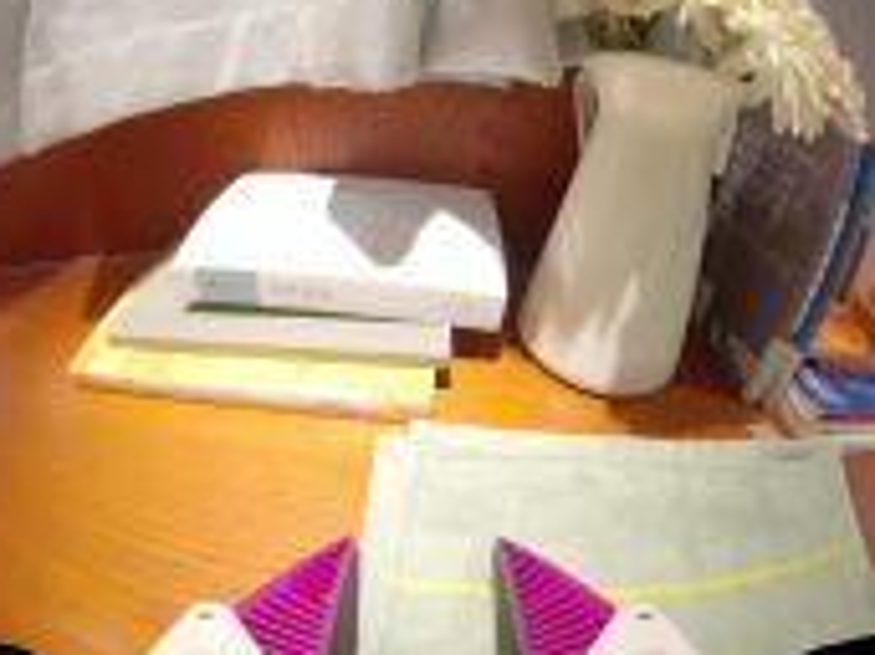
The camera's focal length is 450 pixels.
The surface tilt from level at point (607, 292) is 76 degrees.
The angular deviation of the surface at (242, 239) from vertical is 81 degrees.
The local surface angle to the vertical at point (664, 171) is 7 degrees.
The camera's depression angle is 37 degrees.
